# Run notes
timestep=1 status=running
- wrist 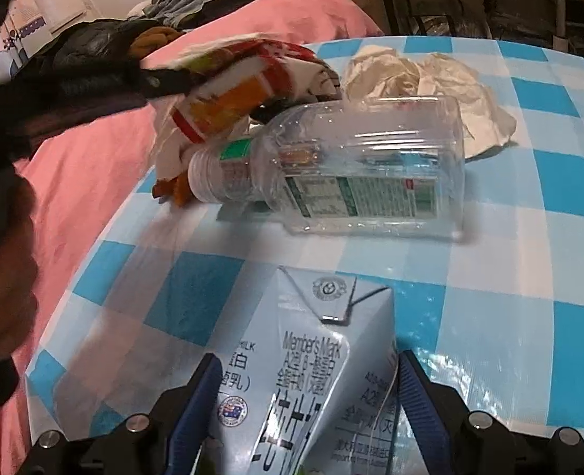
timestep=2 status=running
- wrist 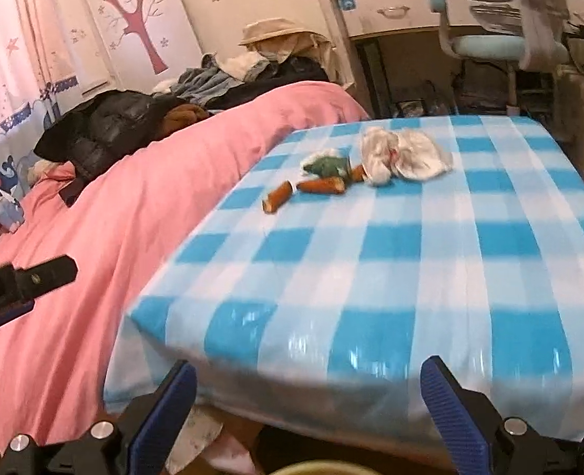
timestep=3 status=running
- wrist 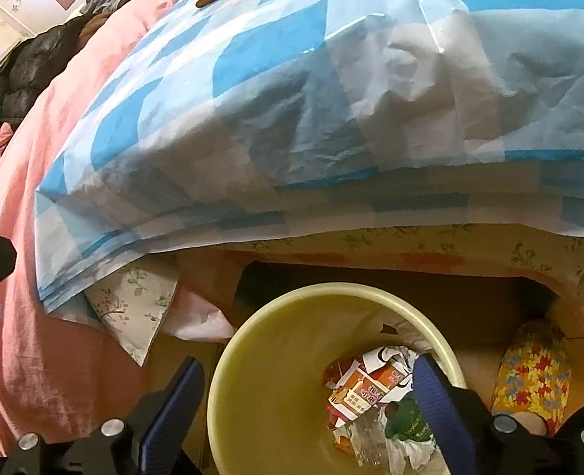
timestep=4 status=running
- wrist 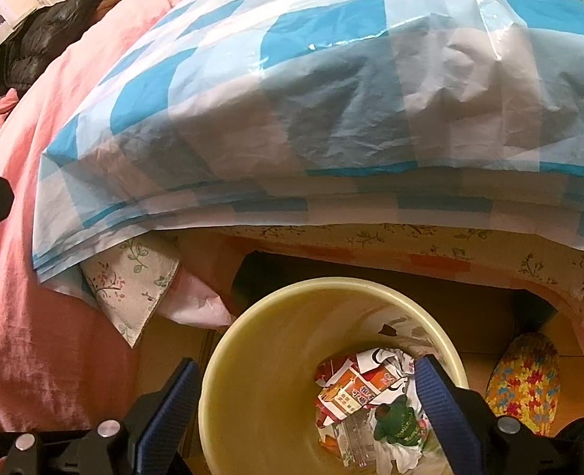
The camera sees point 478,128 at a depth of 11 cm.
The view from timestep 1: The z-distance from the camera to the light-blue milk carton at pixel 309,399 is 8 cm.
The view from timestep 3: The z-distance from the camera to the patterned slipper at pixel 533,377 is 28 cm.
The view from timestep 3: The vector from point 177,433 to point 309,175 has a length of 12 cm.
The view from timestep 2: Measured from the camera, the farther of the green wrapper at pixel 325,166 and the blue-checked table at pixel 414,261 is the green wrapper.
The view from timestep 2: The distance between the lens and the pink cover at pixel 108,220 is 46 cm.
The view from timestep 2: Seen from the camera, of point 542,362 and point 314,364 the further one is point 314,364.
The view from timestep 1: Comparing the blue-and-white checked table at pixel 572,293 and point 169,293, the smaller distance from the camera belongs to the blue-and-white checked table at pixel 572,293.
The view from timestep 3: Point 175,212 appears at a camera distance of 21 cm.
